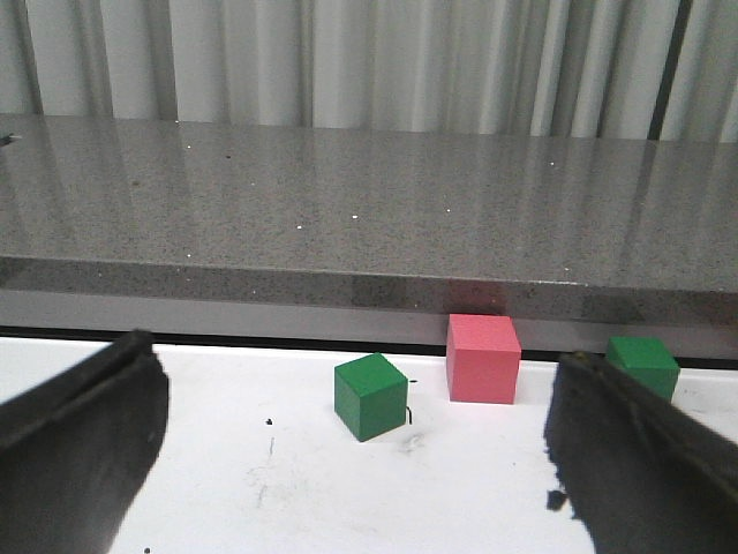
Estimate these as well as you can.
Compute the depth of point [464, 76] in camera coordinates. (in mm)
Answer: 1068
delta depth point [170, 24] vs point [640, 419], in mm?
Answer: 995
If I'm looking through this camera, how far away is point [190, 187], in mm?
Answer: 775
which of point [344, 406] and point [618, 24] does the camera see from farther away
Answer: point [618, 24]
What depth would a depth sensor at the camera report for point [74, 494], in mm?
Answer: 77
